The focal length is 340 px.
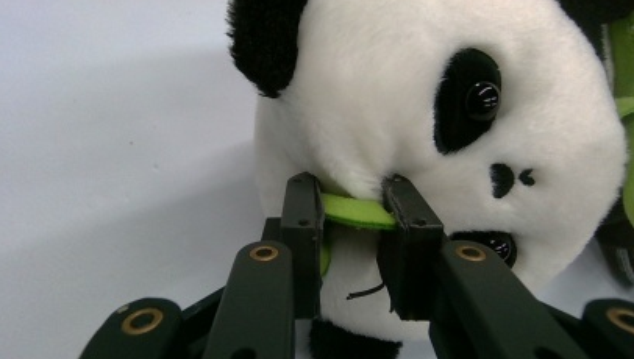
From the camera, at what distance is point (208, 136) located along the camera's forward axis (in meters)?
0.17

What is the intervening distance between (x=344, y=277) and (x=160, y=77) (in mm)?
139

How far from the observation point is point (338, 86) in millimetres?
104

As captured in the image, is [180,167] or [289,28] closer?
[289,28]

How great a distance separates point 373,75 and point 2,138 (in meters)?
0.14

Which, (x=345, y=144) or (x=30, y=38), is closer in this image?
(x=345, y=144)

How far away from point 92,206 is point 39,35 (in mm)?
93

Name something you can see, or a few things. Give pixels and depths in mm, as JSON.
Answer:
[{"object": "green strap", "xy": [359, 211], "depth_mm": 89}, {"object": "panda plush", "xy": [422, 119], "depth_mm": 109}]

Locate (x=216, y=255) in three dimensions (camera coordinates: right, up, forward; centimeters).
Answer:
(-4.2, -3.1, 14.0)

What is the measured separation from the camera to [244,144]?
0.17m

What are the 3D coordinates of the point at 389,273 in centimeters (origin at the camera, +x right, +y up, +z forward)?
(1.8, -2.4, 8.6)

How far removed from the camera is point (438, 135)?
10.5 cm

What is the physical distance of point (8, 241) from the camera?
4.58 inches

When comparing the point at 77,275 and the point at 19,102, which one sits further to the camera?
the point at 19,102

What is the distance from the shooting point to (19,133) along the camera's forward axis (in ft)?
0.44

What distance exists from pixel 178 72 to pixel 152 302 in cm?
14.6

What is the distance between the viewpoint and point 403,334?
107 millimetres

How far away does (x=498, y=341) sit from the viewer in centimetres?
4.9
